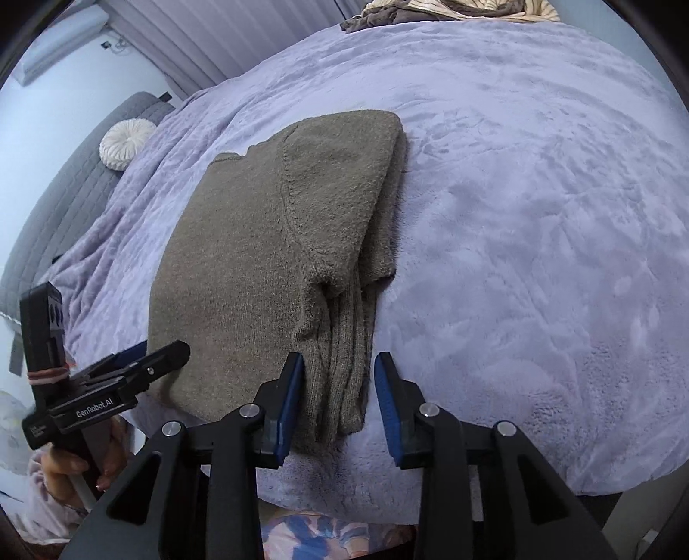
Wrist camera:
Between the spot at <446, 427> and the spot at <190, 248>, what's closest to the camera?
The spot at <446, 427>.
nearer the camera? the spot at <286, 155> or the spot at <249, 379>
The spot at <249, 379>.
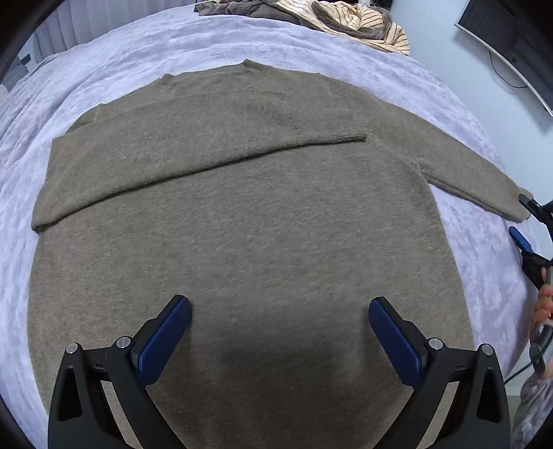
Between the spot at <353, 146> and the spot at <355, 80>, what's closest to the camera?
The spot at <353, 146>.
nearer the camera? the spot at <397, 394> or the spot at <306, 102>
The spot at <397, 394>.
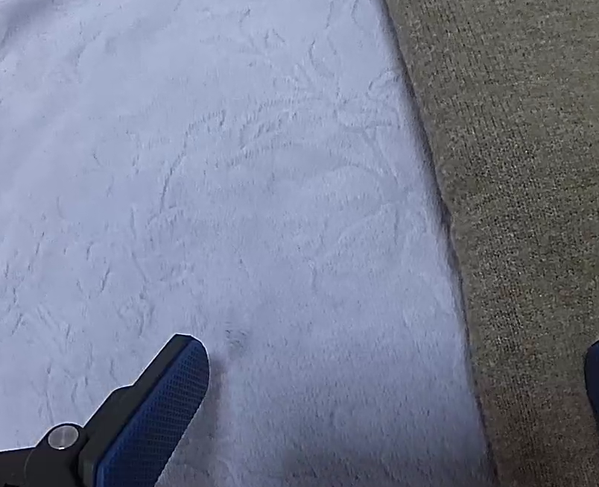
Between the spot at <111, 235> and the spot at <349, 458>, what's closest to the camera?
The spot at <349, 458>.
